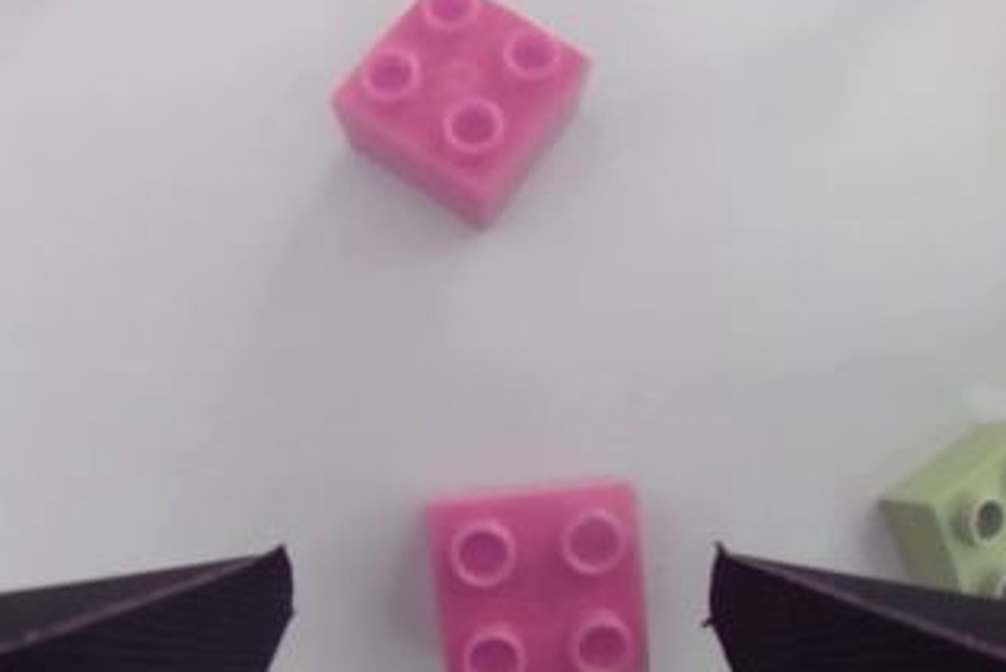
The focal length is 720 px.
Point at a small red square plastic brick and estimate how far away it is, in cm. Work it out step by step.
Position in the image: (539, 546)
Endpoints: (437, 600), (642, 579)
Apparent size = sqrt((642 - 437)^2 + (600 - 579)^2) = 206 px
Actual size ≈ 3.1 cm
Depth = focal length * actual size / apparent size = 720 * 3.1 / 206 = 10.8 cm
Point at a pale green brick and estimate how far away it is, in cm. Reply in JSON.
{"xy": [985, 488], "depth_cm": 10.6}
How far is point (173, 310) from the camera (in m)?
0.124
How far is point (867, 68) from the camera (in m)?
0.132
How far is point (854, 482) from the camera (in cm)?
12.6
